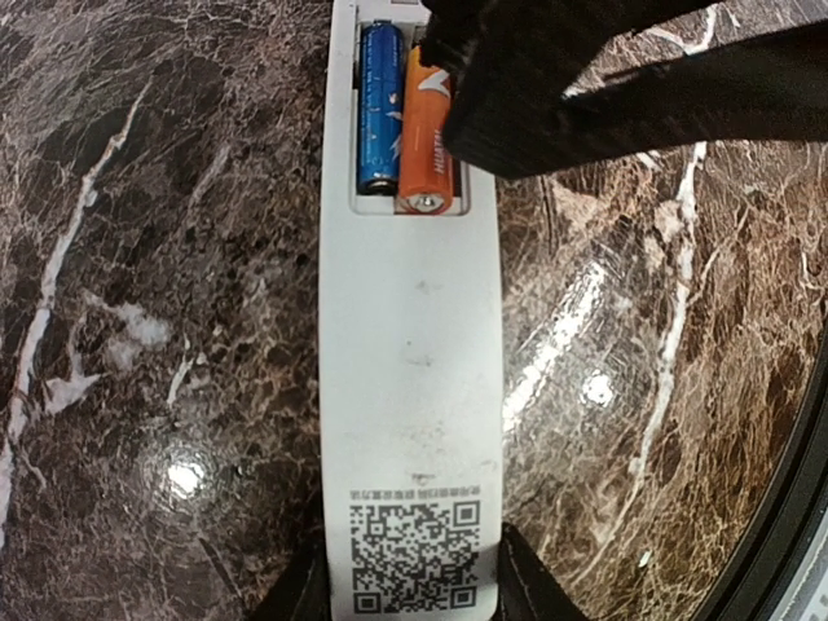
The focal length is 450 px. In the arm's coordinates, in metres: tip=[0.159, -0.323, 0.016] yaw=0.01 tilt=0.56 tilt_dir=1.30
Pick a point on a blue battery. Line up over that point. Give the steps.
Blue battery: at (381, 54)
Going straight down, the gripper lands at: (409, 538)
Gap right in the picture ≈ -0.008 m
Gap up in the picture ≈ 0.109 m
Picture right, in the arm's axes = (cos(yaw), sin(yaw)) = (cos(0.01), sin(0.01)) = (1.000, 0.010)
Picture up, in the arm's axes = (-sin(yaw), cos(yaw)) = (-0.010, 1.000)
Move = gap right × picture right + gap up × picture up = -0.008 × (1.000, 0.010) + 0.109 × (-0.010, 1.000) = (-0.009, 0.109) m
Target = tip + move = (0.159, -0.323) + (-0.009, 0.109) = (0.150, -0.214) m
Length of the move = √((-0.009)² + 0.109²) = 0.109 m
Already lined up (within 0.02 m)? 0.109 ≥ 0.02, so no
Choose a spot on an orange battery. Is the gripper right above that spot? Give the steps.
Orange battery: at (427, 171)
Going straight down, the gripper lands at: (409, 538)
Gap right in the picture ≈ 0.001 m
Gap up in the picture ≈ 0.078 m
Picture right, in the arm's axes = (cos(yaw), sin(yaw)) = (cos(0.01), sin(0.01)) = (1.000, 0.010)
Picture up, in the arm's axes = (-sin(yaw), cos(yaw)) = (-0.010, 1.000)
Move = gap right × picture right + gap up × picture up = 0.001 × (1.000, 0.010) + 0.078 × (-0.010, 1.000) = (0.000, 0.078) m
Target = tip + move = (0.159, -0.323) + (0.000, 0.078) = (0.159, -0.245) m
Length of the move = √(0.000² + 0.078²) = 0.078 m
Lined up (within 0.02 m)? 0.078 ≥ 0.02, so no
